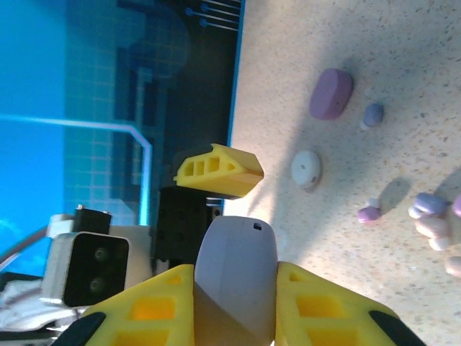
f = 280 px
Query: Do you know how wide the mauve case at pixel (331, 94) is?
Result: roughly 4.3 cm
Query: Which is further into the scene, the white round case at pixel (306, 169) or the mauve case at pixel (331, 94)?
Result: the white round case
